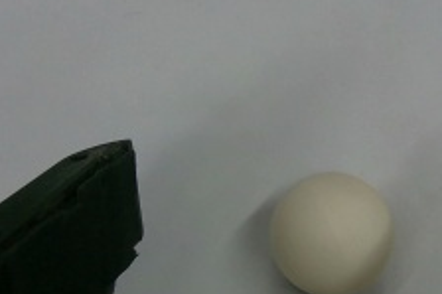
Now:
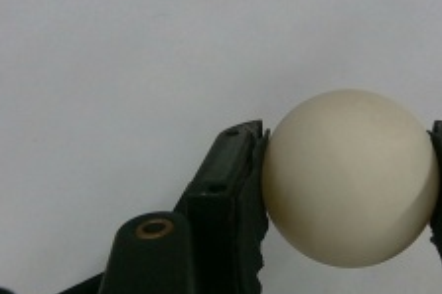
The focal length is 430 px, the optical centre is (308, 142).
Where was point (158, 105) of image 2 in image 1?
[124, 115]
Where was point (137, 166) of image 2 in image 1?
hidden
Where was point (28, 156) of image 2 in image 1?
out of view
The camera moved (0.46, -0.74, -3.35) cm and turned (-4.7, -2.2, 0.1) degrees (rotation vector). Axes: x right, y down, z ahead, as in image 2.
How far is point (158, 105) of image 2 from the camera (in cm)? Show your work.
Match in image 1: (124, 115)
Lens distortion: small
With the camera's turn undone = (124, 115) rotated by (4.7, 2.2, -0.1) degrees = (142, 80)
Disparity in y = 80 - 105 = -25 px
Pixels from centre = 80 - 142 = -62 px
Depth = (focal length × move down - pixels from centre × move ahead) / disparity = (430 × (-0.74) - (-62) × (-3.35)) / (-25) = (-318.2 - 207.7) / (-25) = -525.9 / (-25) = 21.0 cm
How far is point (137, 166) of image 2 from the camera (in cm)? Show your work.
Match in image 1: hidden, so can't triangulate
Depth ≈ 20.2 cm
